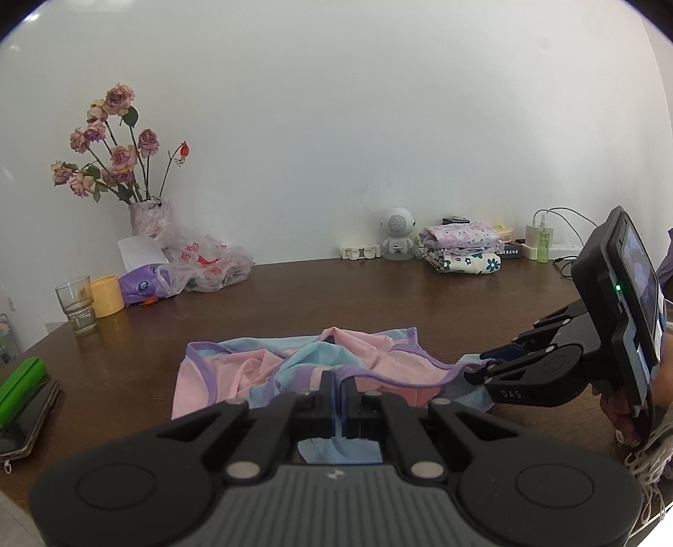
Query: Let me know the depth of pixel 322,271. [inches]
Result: 28.5 inches.
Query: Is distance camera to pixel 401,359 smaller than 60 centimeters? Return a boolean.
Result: True
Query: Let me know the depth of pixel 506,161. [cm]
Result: 71.7 centimeters.
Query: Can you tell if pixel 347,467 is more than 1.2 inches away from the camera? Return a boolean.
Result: True
